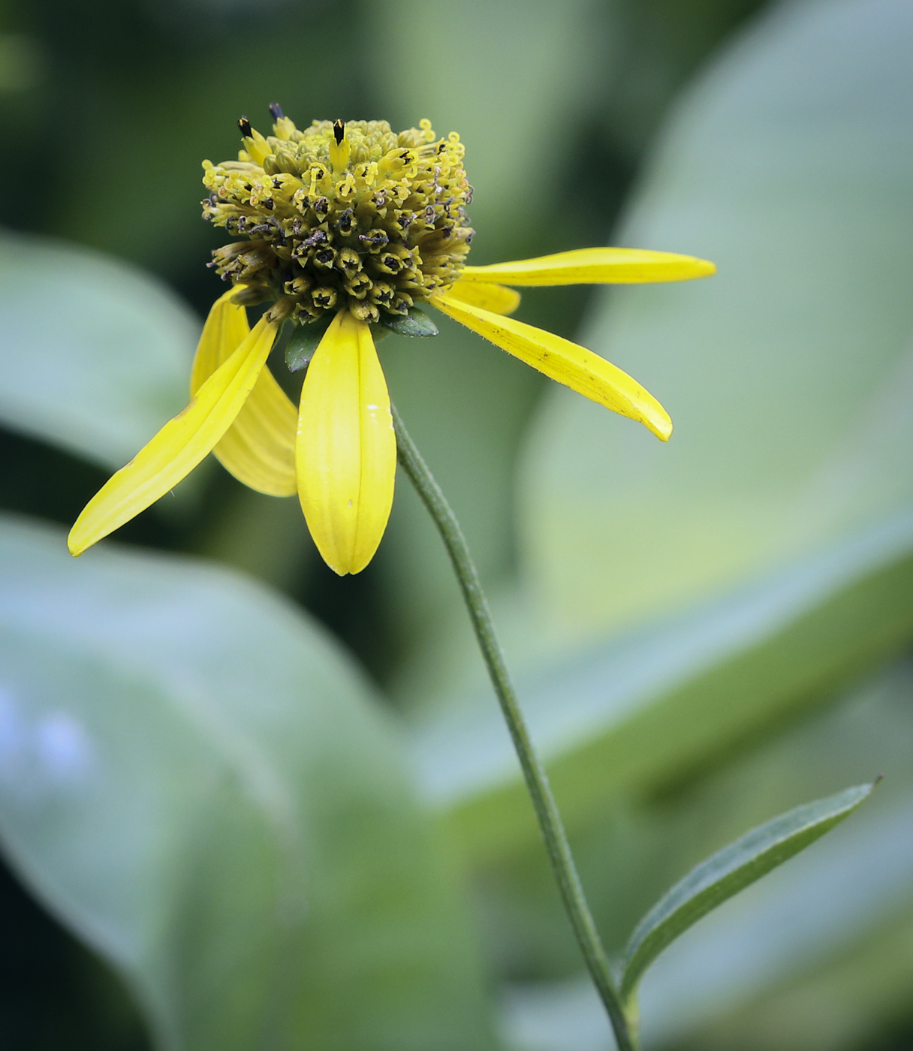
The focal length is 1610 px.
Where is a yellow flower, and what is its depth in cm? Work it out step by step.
Pixel: (363, 285)
Opposite edges: (68, 543), (667, 254)
Span in pixels = √((667 − 68)² + (543 − 254)²) = 665 px
True span ≈ 4.8 cm
Depth = focal length × true span / span in pixels = 1610 × 4.8 / 665 = 11.6 cm
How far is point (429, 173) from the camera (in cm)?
12.1
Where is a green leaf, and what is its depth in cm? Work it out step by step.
Pixel: (733, 874)
Opposite edges: (621, 982), (873, 782)
Span in pixels = √((873 − 621)² + (982 − 782)²) = 322 px
True span ≈ 2.2 cm
Depth = focal length × true span / span in pixels = 1610 × 2.2 / 322 = 11.0 cm
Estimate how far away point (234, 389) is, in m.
0.107
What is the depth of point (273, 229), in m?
0.116
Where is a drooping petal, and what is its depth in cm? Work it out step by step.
Pixel: (345, 447)
Opposite edges: (345, 310), (345, 573)
Span in pixels = 573 − 310 = 263 px
True span ≈ 1.6 cm
Depth = focal length × true span / span in pixels = 1610 × 1.6 / 263 = 9.8 cm
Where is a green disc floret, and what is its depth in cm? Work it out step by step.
Pixel: (339, 218)
Opposite edges: (205, 218), (465, 213)
Span in pixels = √((465 − 205)² + (218 − 213)²) = 260 px
True span ≈ 1.9 cm
Depth = focal length × true span / span in pixels = 1610 × 1.9 / 260 = 11.8 cm
